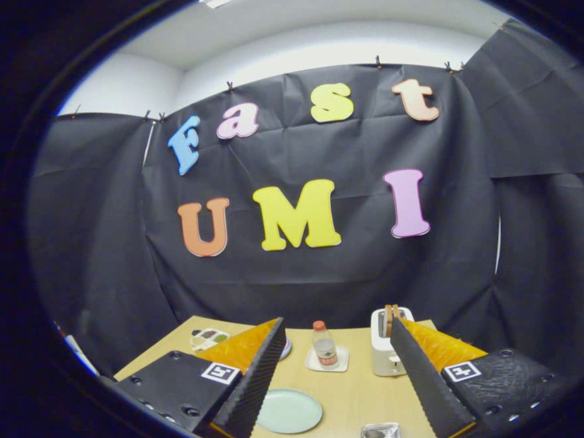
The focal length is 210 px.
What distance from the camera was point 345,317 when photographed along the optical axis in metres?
0.81

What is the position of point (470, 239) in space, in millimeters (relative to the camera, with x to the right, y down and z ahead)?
(680, 84, 606)

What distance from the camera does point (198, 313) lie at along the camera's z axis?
1.01 meters

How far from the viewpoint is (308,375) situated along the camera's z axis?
46.4 cm

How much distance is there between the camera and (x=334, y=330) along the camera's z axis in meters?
0.69

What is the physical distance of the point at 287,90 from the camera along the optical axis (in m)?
0.83

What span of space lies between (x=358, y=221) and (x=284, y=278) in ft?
1.36

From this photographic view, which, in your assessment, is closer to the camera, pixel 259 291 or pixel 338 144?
pixel 338 144

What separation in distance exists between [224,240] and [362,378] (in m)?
0.82

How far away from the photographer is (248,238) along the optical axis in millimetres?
907

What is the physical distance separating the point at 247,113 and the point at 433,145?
2.772 feet

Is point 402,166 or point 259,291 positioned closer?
point 402,166

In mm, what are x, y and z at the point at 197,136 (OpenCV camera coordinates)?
(-521, -489, 952)

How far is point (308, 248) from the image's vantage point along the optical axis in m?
0.85

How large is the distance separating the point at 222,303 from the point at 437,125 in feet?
4.50

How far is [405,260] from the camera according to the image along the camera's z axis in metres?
0.73

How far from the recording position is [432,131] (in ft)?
2.15

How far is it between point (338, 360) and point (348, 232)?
1.769ft

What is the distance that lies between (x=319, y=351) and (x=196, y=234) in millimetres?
806

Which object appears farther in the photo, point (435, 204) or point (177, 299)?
point (177, 299)

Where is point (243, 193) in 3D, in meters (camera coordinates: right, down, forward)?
(-0.214, -0.126, 0.909)
